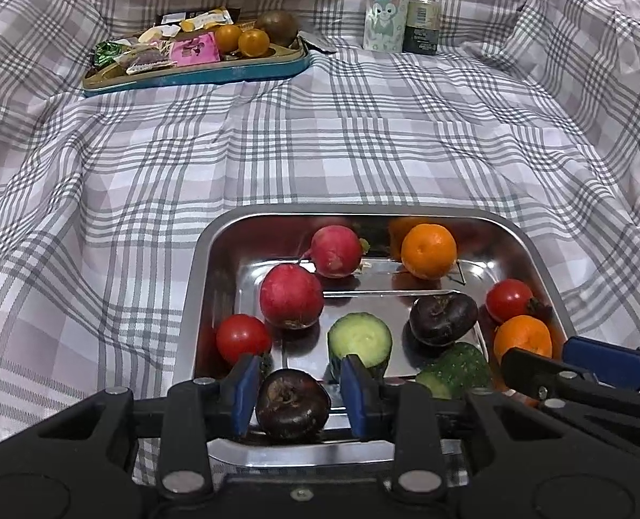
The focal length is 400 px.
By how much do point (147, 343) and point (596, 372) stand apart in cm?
25.8

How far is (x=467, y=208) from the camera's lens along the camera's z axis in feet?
1.005

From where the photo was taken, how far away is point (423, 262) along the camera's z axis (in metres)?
0.277

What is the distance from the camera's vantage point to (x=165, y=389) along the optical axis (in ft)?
0.713

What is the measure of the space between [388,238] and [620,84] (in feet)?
1.177

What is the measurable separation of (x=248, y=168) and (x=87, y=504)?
12.56 inches

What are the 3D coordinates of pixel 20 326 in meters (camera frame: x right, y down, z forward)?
(-0.148, 0.033, 0.156)

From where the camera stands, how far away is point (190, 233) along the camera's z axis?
0.947 feet

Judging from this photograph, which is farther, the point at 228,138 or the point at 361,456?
the point at 228,138

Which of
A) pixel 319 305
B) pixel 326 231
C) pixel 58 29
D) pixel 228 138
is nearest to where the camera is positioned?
pixel 319 305

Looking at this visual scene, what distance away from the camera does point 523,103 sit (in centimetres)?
48.2

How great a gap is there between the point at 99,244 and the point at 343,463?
9.16 inches

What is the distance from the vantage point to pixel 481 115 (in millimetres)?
438

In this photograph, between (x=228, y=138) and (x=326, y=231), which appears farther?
(x=228, y=138)

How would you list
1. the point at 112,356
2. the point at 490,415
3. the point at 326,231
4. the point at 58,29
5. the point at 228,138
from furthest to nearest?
1. the point at 58,29
2. the point at 228,138
3. the point at 326,231
4. the point at 112,356
5. the point at 490,415

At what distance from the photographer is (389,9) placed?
50.9 centimetres

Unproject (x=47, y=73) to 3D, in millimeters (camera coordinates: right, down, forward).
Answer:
(-358, -252, 400)

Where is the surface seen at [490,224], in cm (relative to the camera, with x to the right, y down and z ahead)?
(13.6, -2.9, 30.0)

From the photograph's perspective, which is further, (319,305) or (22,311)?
(319,305)

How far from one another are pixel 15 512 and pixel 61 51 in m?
0.611

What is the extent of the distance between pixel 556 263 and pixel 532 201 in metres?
0.065

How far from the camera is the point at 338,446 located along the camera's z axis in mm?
190

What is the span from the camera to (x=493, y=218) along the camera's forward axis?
301 mm
